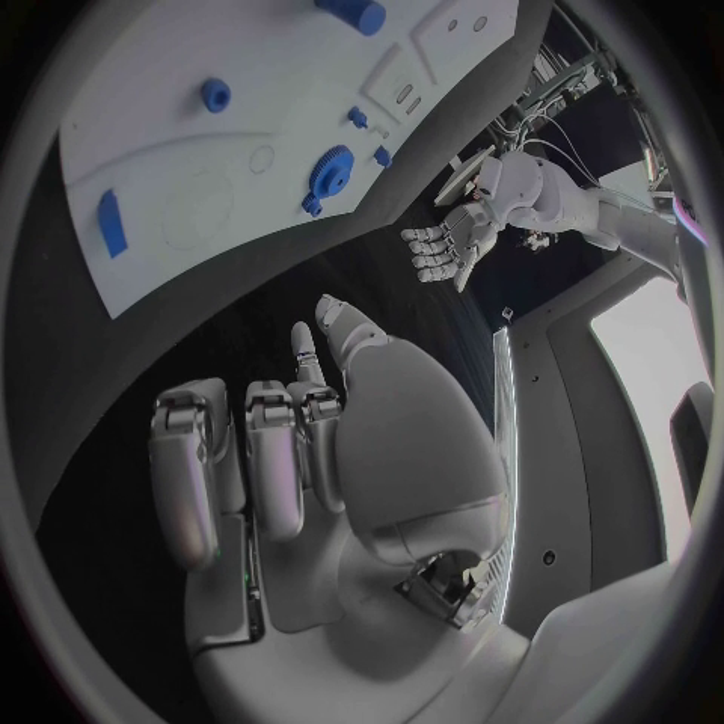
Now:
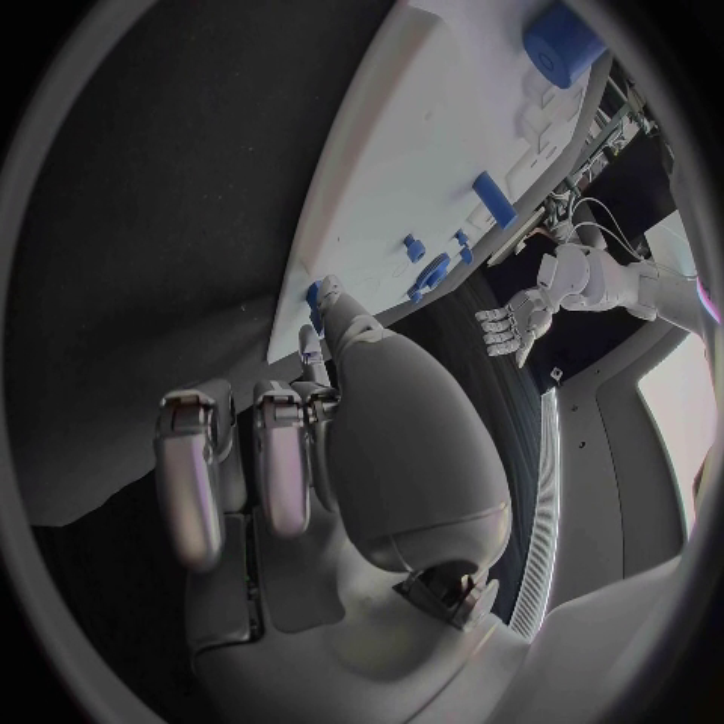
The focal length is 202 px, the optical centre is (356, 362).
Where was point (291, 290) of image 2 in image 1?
[84, 215]
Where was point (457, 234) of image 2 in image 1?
[352, 114]
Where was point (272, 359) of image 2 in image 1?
[119, 315]
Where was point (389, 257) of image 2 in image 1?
[199, 125]
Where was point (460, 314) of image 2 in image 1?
[405, 255]
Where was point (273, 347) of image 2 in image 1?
[109, 298]
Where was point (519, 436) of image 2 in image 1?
[473, 374]
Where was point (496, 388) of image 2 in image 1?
[446, 327]
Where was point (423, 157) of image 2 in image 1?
out of view
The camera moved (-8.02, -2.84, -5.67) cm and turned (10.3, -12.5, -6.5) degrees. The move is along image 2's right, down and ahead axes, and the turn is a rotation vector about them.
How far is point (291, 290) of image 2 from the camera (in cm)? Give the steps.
Match in image 1: (84, 215)
Lens distortion: too large to triangulate
Estimated depth ≈ 13.1 cm
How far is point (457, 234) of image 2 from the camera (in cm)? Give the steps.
Match in image 1: (352, 114)
Lens distortion: too large to triangulate
Estimated depth ≈ 22.1 cm
